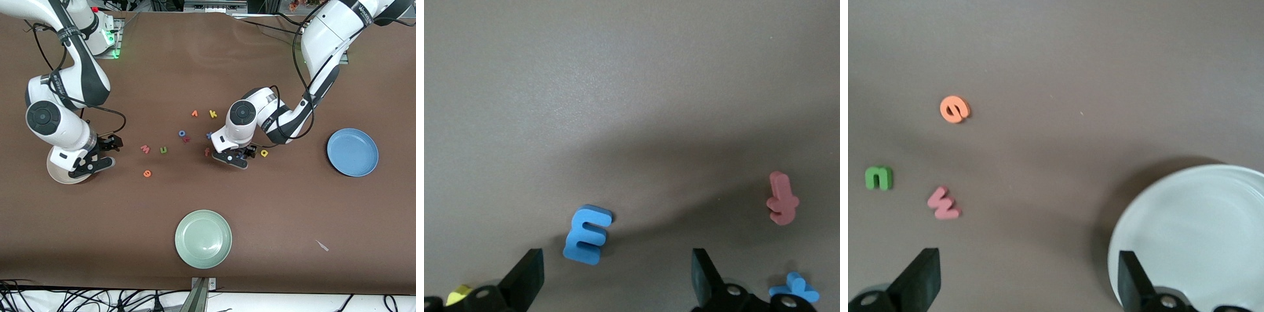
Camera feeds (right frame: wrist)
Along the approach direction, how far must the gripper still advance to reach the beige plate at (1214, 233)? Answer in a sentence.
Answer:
Measured along the approach axis, the fingertips are short of the beige plate at (1214, 233) by 14.6 cm.
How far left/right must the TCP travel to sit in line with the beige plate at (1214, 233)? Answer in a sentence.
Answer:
The off-center distance of the beige plate at (1214, 233) from the gripper centerline is 18.3 cm right.
